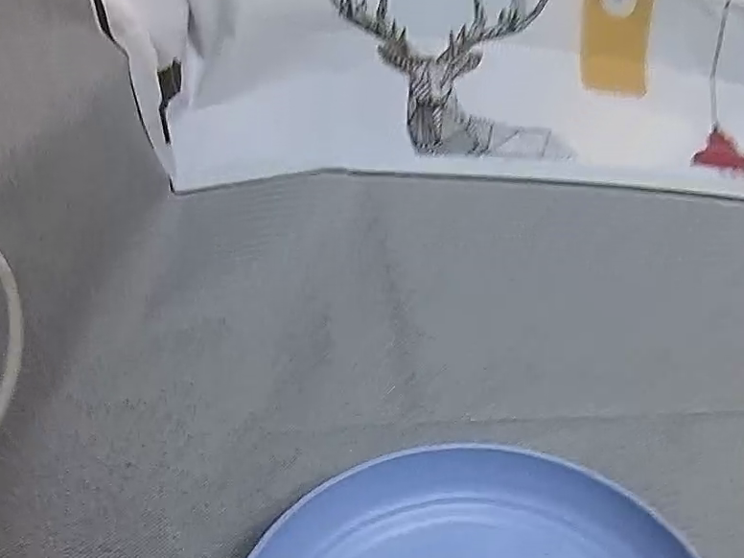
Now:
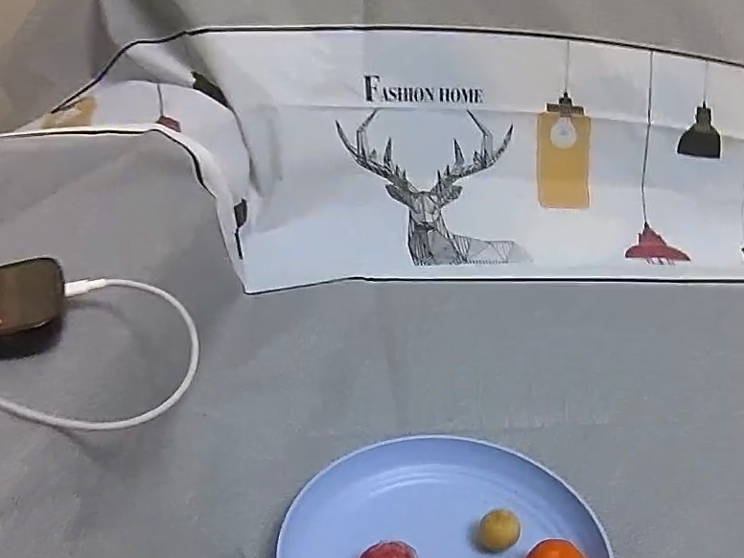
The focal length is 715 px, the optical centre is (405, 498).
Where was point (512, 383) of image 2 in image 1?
[568, 340]
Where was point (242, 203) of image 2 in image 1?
[173, 67]
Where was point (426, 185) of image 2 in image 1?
[433, 50]
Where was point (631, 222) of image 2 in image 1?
[698, 120]
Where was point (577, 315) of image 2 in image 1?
[644, 240]
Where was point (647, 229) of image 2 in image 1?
[717, 131]
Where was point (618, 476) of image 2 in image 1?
[727, 500]
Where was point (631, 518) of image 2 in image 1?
out of view
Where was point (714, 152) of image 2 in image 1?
out of view
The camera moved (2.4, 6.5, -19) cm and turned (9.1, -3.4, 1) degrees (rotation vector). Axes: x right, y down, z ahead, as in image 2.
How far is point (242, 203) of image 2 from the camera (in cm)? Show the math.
In image 1: (173, 67)
Lens distortion: too large to triangulate
Depth ~ 63.7 cm
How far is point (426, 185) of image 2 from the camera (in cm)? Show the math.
In image 1: (433, 50)
Lens distortion: too large to triangulate
Depth ~ 71.4 cm
